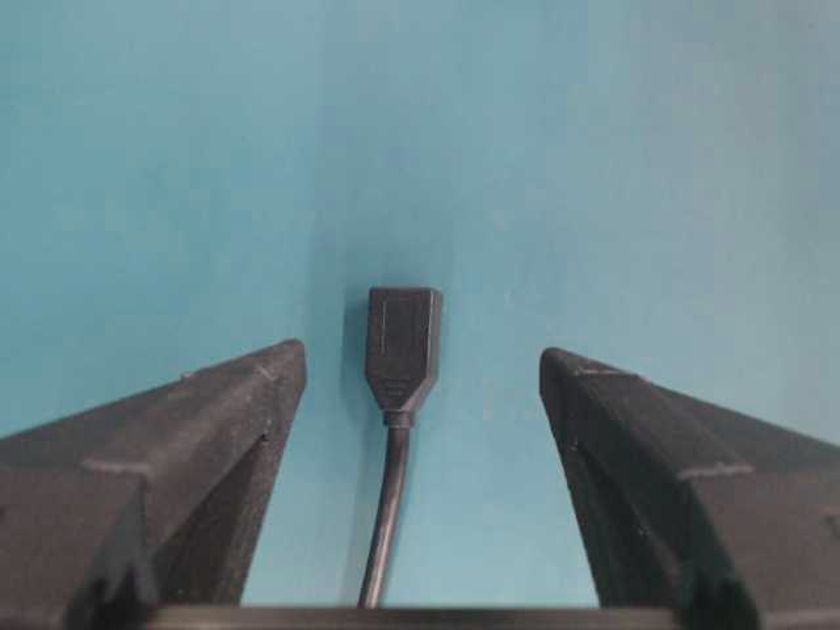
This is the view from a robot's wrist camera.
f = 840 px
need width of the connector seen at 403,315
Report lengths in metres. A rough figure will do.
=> 0.02 metres
